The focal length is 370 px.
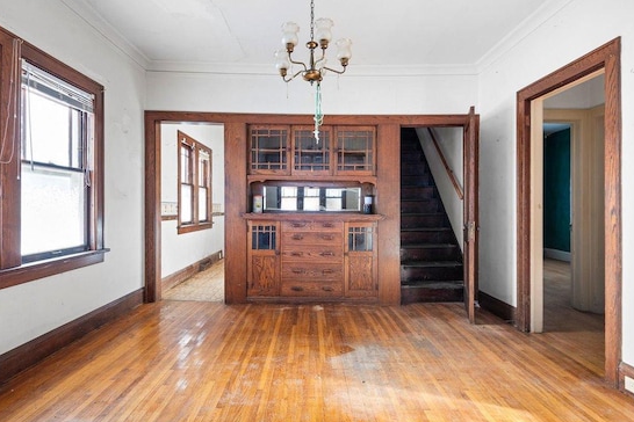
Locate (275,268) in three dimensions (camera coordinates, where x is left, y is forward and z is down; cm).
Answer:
(50, 447, 69)

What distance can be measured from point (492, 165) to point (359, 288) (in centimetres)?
207

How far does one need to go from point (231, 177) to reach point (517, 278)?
327 centimetres

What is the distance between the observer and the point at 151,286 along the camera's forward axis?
4.39 metres

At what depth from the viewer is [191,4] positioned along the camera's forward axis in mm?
3012

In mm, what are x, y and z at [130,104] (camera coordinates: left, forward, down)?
(2083, 4029, -1187)

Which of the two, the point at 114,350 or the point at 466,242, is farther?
the point at 466,242

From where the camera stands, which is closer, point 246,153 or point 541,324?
point 541,324

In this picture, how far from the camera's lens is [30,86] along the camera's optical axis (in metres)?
2.58

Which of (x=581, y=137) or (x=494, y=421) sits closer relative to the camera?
(x=494, y=421)

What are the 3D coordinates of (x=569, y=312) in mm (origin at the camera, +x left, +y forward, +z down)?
(-2805, 4246, 1126)

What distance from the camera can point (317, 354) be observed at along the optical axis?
298 cm

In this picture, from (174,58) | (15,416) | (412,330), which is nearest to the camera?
(15,416)

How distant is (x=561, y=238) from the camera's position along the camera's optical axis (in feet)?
27.8

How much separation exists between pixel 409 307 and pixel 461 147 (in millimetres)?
2213

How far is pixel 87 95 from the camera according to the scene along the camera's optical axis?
10.7 ft

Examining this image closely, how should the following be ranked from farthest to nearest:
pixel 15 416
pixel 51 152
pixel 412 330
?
pixel 412 330
pixel 51 152
pixel 15 416

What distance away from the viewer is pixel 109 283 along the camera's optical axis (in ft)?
11.9

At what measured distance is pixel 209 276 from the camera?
6.14 m

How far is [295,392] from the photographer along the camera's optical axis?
238 centimetres

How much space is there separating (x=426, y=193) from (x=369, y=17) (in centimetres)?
304

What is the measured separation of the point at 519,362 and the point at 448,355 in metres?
0.51

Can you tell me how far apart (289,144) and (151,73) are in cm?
187
